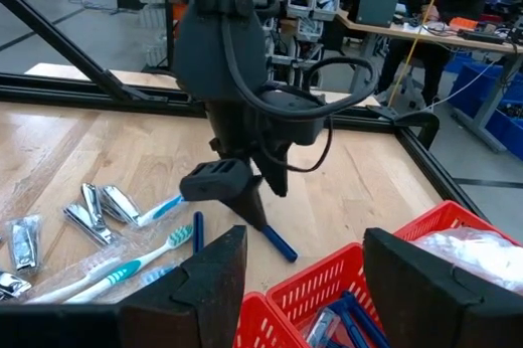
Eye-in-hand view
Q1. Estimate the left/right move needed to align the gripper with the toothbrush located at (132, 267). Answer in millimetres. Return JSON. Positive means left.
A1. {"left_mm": 143}

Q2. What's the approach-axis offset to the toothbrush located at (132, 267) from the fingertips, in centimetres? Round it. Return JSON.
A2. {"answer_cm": 17}

